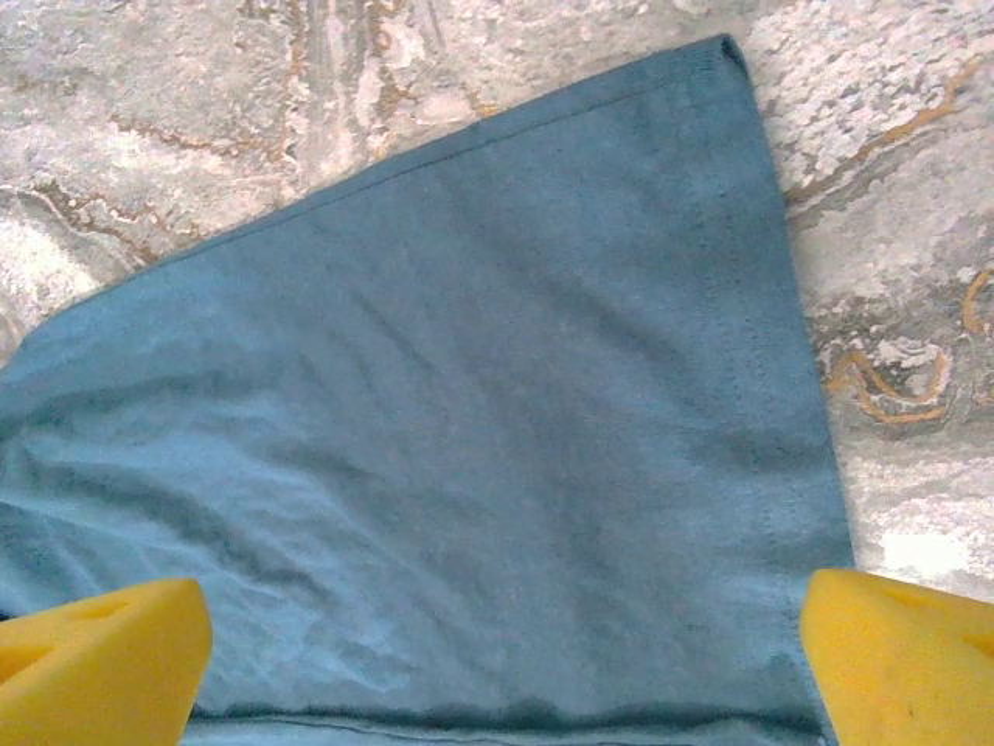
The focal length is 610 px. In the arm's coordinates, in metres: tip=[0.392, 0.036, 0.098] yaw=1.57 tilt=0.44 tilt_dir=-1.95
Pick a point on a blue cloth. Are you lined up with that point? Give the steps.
Blue cloth: at (466, 420)
Going straight down, the gripper lands at: (624, 423)
Offset right in the image ≈ -0.049 m
Offset up in the image ≈ -0.005 m
Image right, in the arm's axes = (cos(yaw), sin(yaw)) = (cos(1.57), sin(1.57)) = (0.001, 1.000)
Image up, in the arm's axes = (-sin(yaw), cos(yaw)) = (-1.000, 0.001)
Move = offset right × image right + offset up × image up = -0.049 × (0.001, 1.000) + (-0.005) × (-1.000, 0.001) = (0.005, -0.049) m
Target = tip + move = (0.392, 0.036) + (0.005, -0.049) = (0.397, -0.013) m
Length of the move = √(0.005² + (-0.049)²) = 0.049 m
Lined up (within 0.02 m)? 0.049 ≥ 0.02, so no
